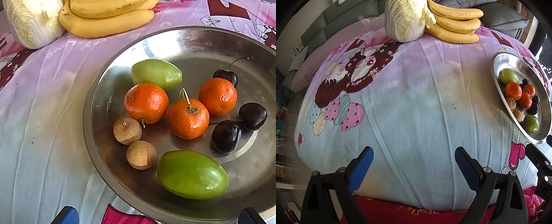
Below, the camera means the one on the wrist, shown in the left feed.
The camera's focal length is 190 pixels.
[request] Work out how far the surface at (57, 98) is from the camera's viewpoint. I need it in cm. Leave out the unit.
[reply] 24.2
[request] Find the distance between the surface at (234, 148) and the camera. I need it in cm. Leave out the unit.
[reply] 14.7
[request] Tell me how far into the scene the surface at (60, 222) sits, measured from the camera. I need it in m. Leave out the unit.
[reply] 0.079
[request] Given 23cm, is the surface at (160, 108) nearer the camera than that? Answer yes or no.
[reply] Yes.
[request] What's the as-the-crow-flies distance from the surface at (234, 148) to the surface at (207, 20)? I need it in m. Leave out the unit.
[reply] 0.243
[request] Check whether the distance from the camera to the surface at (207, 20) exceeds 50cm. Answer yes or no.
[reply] No.
